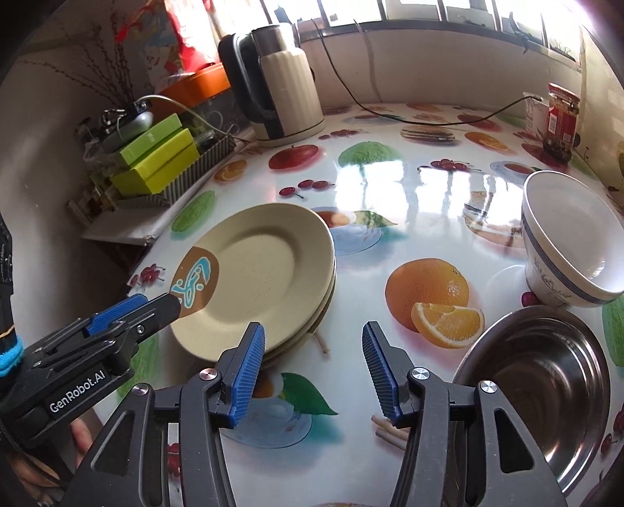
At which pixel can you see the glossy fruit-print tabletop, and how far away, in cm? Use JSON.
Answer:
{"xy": [410, 195], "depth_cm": 22.9}

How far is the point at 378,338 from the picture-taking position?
3.88 inches

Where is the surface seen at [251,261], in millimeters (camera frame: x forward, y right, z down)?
(194, -50, -3)

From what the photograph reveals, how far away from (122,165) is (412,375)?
24.01 inches

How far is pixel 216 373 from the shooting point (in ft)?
0.249

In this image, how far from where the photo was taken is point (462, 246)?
174mm

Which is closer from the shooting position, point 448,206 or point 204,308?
point 204,308

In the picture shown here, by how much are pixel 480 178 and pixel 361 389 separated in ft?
0.866

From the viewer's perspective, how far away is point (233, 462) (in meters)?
0.114

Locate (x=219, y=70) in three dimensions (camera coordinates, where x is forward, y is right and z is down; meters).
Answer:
(0.403, -0.221, -0.467)

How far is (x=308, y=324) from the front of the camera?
14.2cm

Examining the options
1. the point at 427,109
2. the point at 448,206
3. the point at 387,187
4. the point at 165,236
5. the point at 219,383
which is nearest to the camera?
the point at 219,383

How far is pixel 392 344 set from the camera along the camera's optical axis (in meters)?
0.144

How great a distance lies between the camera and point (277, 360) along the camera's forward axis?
6.15 inches

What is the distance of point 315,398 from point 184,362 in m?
0.119

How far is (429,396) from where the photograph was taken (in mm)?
62

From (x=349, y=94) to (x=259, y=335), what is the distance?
60.3cm

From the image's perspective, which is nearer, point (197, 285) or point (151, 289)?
point (197, 285)
